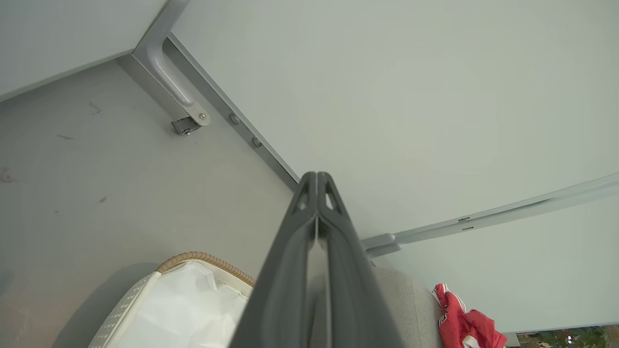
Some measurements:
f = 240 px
i need the depth for pixel 251,195
Answer in cm.
Answer:
69.5 centimetres.
Next, the distance between pixel 133,113 and pixel 177,44. Answer in cm.
Answer:
21.6 centimetres.
How far apart, point to point, are pixel 496,98 and pixel 95,241? Answer in cm.
Answer:
84.8 centimetres.
Tell me which of pixel 133,113 and pixel 177,44 is more distant from the lens.
Answer:
Pixel 177,44.
For the log: distance between pixel 251,195 and pixel 383,118? Answer in cm.
Answer:
43.2 centimetres.
i need the depth for pixel 95,241
Answer in cm.
Answer:
37.3 centimetres.
Tell me the distance between the camera and pixel 290,15. Answer in cm.
Answer:
49.7 centimetres.
What's the depth to pixel 496,98? Answer in cm.
Answer:
52.2 centimetres.
